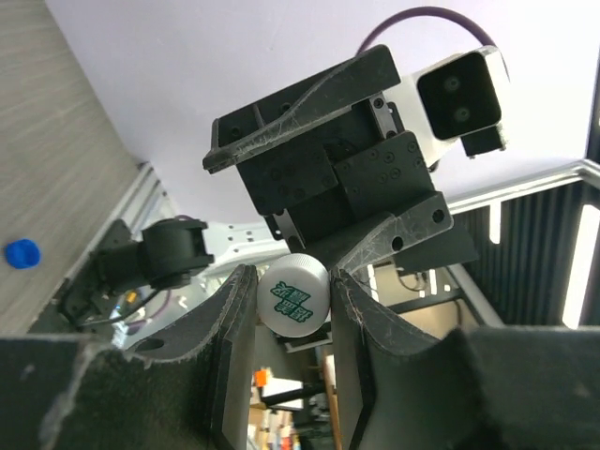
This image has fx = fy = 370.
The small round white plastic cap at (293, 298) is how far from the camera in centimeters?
13.3
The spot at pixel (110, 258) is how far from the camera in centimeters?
48.8
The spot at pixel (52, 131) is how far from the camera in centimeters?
48.5
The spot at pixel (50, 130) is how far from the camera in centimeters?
48.1
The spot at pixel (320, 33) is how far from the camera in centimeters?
64.0
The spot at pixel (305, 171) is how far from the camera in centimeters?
21.2
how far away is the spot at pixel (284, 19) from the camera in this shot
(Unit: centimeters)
62.3
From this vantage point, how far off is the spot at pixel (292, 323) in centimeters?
13.3
